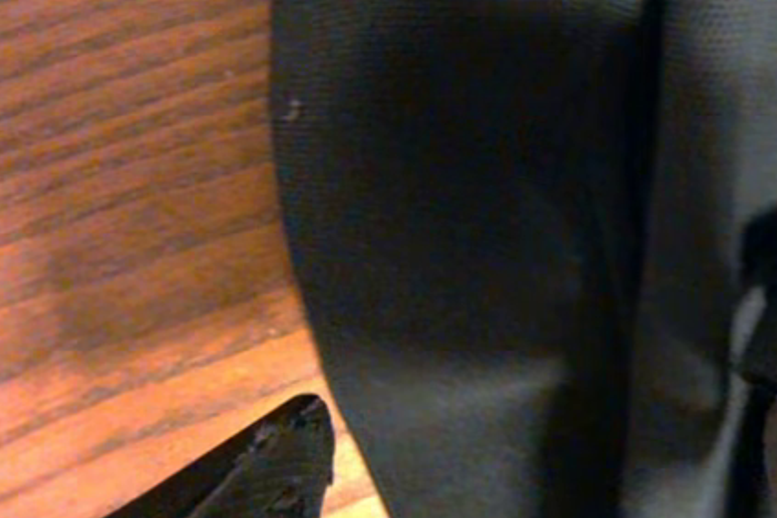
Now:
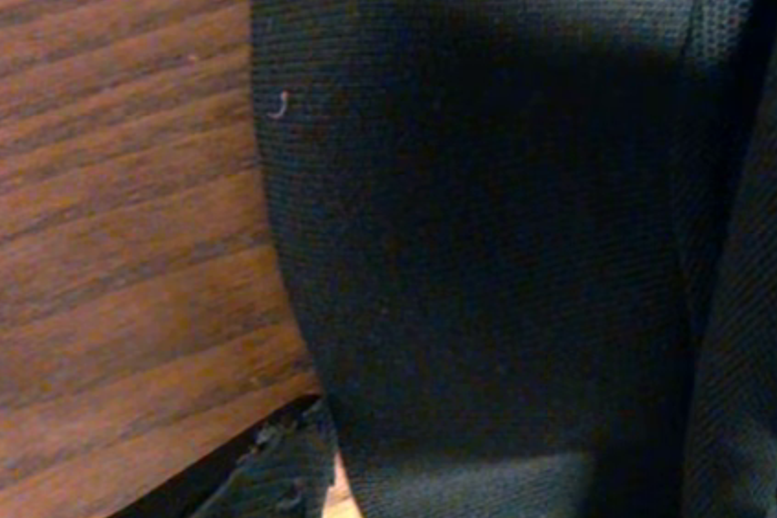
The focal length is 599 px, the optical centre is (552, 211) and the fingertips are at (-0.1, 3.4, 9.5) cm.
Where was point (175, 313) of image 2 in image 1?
[213, 274]
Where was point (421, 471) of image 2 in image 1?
[406, 403]
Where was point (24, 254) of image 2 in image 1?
[98, 226]
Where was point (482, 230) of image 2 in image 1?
[450, 207]
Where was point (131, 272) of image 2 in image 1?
[179, 242]
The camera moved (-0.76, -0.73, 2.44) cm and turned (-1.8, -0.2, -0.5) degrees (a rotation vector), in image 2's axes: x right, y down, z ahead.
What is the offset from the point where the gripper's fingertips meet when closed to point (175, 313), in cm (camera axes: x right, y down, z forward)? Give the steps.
Match in image 1: (213, 274)
Lens distortion: small
With the camera's turn undone = (213, 274) rotated by (1.8, 0.2, 0.5) degrees = (216, 252)
Disparity in y = 252 - 313 = -61 px
Pixels from centre = 252 - 211 = 41 px
Depth = (focal length · move down - pixels from centre · move ahead) / disparity = (599 · (-0.73) - 41 · 2.44) / (-61) = (-437.27 - 100.04) / (-61) = -537.31 / (-61) = 8.8 cm
Right of the camera = (x - centre x) · depth / focal length = (175 - 552) · 8.8 / 599 = -5.5 cm
Down from the camera = (y - centre y) · depth / focal length = (313 - 211) · 8.8 / 599 = 1.5 cm
From the fingertips = (right, down, depth) - fingertips = (-5.5, 1.5, 8.8) - (-0.1, 3.4, 9.5) = (-5.4, -1.9, -0.7) cm
Between the fingers? no
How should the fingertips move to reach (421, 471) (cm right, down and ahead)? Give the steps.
Match in image 1: (406, 403)
Lens distortion: small
With the camera's turn undone = (406, 403) rotated by (1.8, 0.2, 0.5) degrees = (408, 381)
Disparity in y = 381 - 471 = -90 px
Pixels from centre = 381 - 211 = 170 px
Depth = (focal length · move down - pixels from centre · move ahead) / disparity = (599 · (-0.73) - 170 · 2.44) / (-90) = (-437.27 - 414.8) / (-90) = -852.07 / (-90) = 9.5 cm
Right of the camera = (x - centre x) · depth / focal length = (421 - 552) · 9.5 / 599 = -2.1 cm
Down from the camera = (y - centre y) · depth / focal length = (471 - 211) · 9.5 / 599 = 4.1 cm
From the fingertips = (right, down, depth) - fingertips = (-2.1, 4.1, 9.5) - (-0.1, 3.4, 9.5) = (-2.0, 0.7, 0.0) cm
Between the fingers? yes
